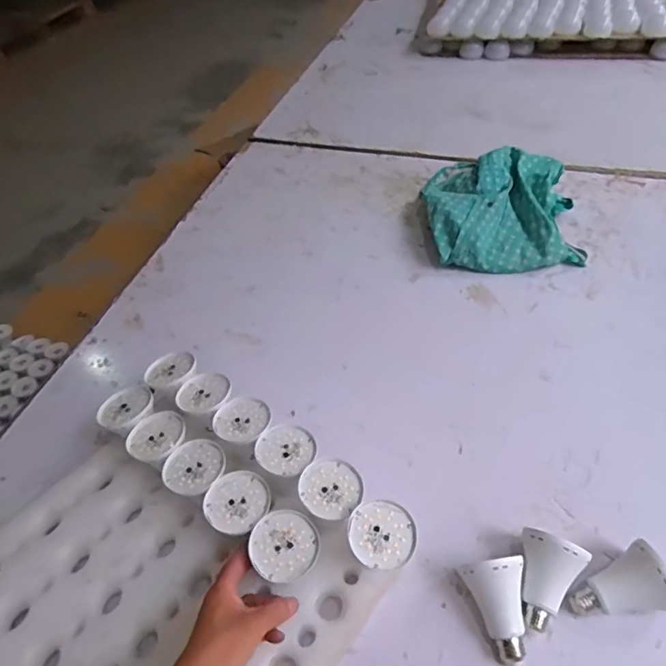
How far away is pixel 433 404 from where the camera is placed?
0.67m

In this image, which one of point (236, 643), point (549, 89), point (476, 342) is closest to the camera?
point (236, 643)

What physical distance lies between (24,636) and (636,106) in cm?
146.9

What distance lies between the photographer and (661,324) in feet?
2.31

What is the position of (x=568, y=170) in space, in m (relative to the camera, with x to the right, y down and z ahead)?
(0.449, -0.310, 0.963)

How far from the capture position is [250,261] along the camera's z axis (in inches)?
34.26

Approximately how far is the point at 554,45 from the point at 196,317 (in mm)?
1164

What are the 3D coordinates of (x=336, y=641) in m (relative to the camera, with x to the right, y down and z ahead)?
(0.003, 0.292, 0.478)

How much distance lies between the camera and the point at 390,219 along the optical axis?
933 mm

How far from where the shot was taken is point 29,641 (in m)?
0.49

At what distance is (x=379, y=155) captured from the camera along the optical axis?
108.4 cm

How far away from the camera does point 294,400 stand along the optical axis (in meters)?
0.69

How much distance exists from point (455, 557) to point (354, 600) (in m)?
0.12

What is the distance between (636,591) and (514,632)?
0.13m

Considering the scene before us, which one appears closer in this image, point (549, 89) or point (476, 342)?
point (476, 342)

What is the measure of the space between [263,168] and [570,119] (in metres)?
0.73

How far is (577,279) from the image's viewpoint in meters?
0.79

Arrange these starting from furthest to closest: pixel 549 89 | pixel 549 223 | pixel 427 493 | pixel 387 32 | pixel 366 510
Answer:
pixel 387 32 > pixel 549 89 > pixel 549 223 > pixel 427 493 > pixel 366 510

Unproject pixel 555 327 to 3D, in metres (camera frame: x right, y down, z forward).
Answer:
(0.325, -0.008, 0.736)

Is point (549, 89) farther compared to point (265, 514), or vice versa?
point (549, 89)

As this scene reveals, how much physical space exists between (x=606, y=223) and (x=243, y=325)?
639mm

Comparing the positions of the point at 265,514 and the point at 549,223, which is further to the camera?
the point at 549,223

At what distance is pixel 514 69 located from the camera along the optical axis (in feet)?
4.29
